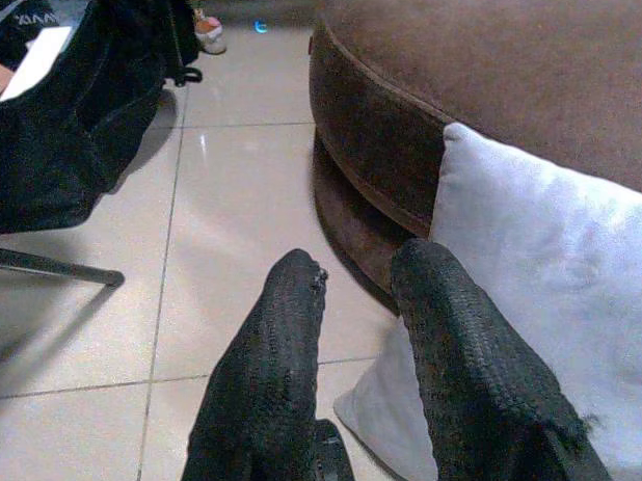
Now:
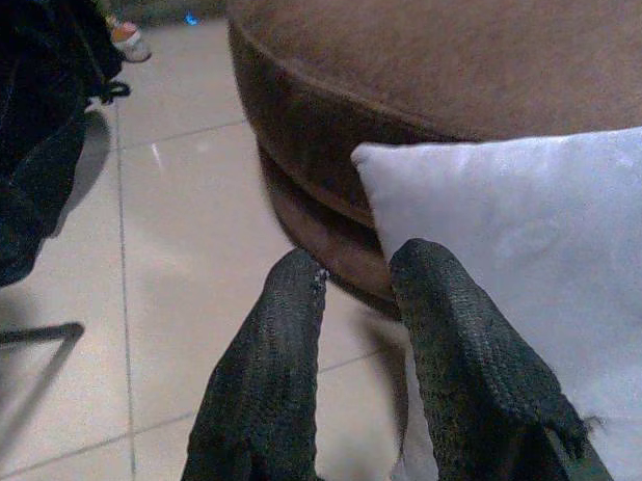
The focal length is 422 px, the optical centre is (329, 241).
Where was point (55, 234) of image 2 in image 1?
[113, 191]
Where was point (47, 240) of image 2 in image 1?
[105, 195]
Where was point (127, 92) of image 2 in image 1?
[199, 79]
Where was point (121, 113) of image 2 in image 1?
[190, 96]
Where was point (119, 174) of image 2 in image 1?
[180, 148]
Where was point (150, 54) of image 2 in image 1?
[225, 49]
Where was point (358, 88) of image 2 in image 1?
[429, 98]
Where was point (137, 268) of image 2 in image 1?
[181, 235]
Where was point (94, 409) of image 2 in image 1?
[120, 353]
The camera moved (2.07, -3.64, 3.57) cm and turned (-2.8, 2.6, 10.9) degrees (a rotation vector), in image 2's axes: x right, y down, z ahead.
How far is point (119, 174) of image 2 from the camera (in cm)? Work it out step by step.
Same point in image 1: (180, 148)
Lens distortion: small
Without the rotation = (180, 148) rotated by (2.8, -2.6, -10.9) degrees = (139, 157)
Parallax in x = 139 - 119 = 20 px
Pixels from centre = 139 - 329 = -190 px
Depth = (focal length * move right - pixels from centre * move ahead) / parallax = (422 * 2.07 - (-190) * 3.57) / 20 = (873.54 - (-678.3)) / 20 = 1551.84 / 20 = 77.6 cm
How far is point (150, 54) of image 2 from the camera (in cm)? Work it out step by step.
Same point in image 1: (225, 49)
Lens distortion: small
Without the rotation = (225, 49) rotated by (2.8, -2.6, -10.9) degrees = (164, 47)
Parallax in x = 164 - 150 = 14 px
Pixels from centre = 164 - 329 = -165 px
Depth = (focal length * move right - pixels from centre * move ahead) / parallax = (422 * 2.07 - (-165) * 3.57) / 14 = (873.54 - (-589.05)) / 14 = 1462.59 / 14 = 104.5 cm
